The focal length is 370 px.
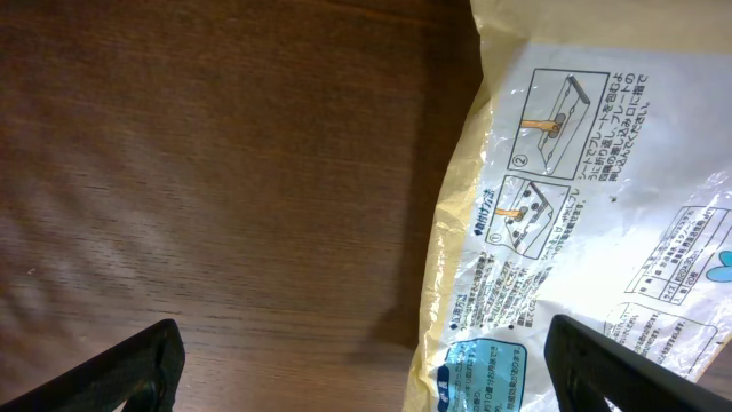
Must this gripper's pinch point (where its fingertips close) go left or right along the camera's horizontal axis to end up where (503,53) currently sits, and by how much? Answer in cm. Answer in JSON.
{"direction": "right", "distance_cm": 4.0}

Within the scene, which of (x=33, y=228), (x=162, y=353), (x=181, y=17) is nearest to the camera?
(x=162, y=353)

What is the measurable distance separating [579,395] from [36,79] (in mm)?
205

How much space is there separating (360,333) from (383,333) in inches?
0.47

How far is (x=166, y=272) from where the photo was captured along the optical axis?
180 millimetres

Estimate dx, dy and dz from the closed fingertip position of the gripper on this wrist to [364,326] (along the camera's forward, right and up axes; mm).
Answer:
(96, 0, -28)

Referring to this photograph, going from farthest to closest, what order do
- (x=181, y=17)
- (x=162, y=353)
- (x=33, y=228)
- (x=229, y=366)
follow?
(x=229, y=366), (x=33, y=228), (x=181, y=17), (x=162, y=353)

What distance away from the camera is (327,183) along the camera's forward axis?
15.7 cm

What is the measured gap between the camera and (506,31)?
0.103 meters

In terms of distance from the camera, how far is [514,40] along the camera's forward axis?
0.102 metres

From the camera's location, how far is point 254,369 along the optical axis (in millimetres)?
208

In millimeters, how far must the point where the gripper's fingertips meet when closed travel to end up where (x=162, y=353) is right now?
48

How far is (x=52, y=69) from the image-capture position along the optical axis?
0.456ft

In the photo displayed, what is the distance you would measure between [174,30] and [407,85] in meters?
0.086

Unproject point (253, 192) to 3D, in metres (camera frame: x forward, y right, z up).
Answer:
(0.159, -0.049, 0.006)

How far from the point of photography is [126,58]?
13.6cm

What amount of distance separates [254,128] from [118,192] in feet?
0.231

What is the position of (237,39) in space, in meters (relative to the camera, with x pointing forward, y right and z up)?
(0.133, -0.047, 0.060)

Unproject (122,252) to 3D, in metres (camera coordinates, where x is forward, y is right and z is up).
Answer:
(0.175, -0.116, -0.021)

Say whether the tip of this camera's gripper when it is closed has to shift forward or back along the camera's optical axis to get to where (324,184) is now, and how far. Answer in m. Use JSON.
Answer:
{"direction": "forward", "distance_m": 0.062}

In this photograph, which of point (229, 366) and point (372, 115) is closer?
point (372, 115)

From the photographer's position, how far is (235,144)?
150 millimetres

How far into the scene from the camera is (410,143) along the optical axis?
0.486 ft

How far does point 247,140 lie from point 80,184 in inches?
3.12

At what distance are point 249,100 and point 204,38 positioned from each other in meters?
0.026

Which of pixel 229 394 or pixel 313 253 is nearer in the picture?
pixel 313 253

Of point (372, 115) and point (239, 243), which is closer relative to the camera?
point (372, 115)
